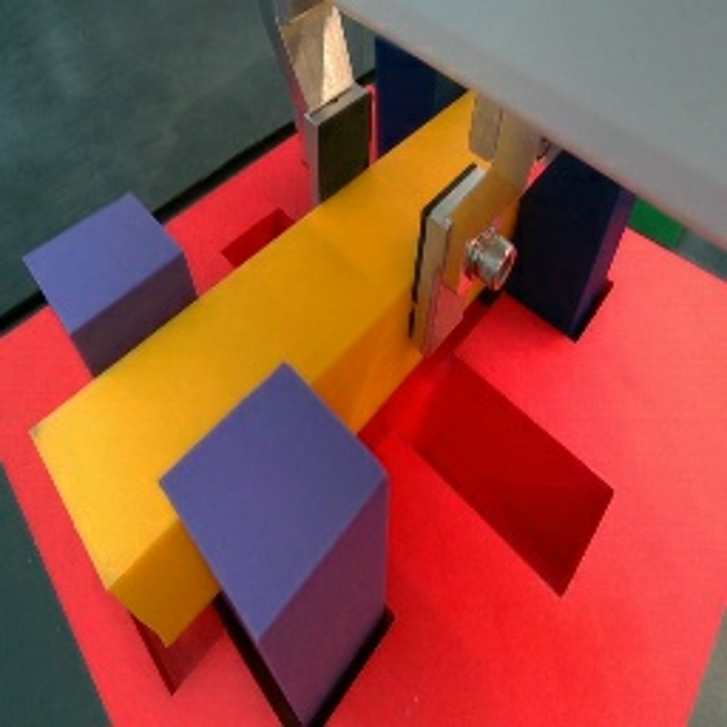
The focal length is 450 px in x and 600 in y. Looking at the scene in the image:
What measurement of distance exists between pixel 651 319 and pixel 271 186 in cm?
17.3

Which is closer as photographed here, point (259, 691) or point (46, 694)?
point (259, 691)

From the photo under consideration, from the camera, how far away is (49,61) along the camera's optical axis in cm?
26.7

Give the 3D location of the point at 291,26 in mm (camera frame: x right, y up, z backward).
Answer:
(-16, 66, -114)

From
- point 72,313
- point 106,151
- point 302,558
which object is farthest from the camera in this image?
point 106,151

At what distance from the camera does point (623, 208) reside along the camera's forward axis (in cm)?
14.4

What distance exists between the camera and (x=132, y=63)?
290 millimetres

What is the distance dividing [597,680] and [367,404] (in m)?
0.081

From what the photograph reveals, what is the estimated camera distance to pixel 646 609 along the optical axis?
4.69 inches

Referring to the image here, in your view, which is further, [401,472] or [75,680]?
[75,680]

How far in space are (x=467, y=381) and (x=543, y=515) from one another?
0.154 ft

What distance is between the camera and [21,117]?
0.850 feet

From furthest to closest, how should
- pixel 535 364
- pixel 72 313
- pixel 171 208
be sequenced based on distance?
pixel 171 208
pixel 535 364
pixel 72 313

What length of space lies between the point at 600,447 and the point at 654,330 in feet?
0.166

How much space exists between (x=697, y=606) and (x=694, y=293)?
100 millimetres

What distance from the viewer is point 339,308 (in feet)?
0.384

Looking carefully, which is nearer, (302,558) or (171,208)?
(302,558)

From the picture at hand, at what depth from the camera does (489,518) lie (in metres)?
0.181

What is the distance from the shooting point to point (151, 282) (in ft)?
0.352

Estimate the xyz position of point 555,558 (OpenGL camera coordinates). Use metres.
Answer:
(0.077, -0.055, -0.169)

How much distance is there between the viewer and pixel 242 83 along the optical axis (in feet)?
1.080

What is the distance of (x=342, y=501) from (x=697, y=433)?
0.134 metres

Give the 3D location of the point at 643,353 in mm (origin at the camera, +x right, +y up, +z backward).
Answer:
(106, 4, -162)
